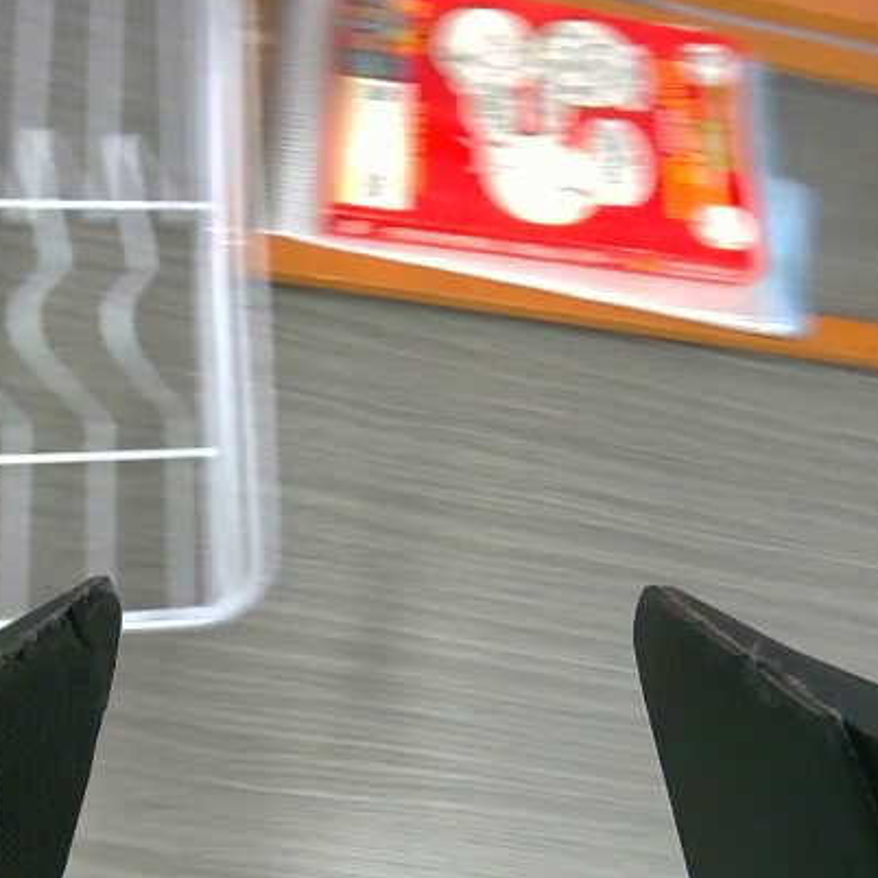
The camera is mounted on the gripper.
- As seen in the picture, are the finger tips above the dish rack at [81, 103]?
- No.
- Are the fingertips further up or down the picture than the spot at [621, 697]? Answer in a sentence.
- In the picture, the fingertips appear further up.
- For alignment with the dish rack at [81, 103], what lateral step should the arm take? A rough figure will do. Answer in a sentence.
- The TCP must translate sideways to align with the dish rack, by 143 millimeters left.
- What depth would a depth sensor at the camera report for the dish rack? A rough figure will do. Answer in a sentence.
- Seen from the camera, the dish rack lies at a depth of 389 millimeters.
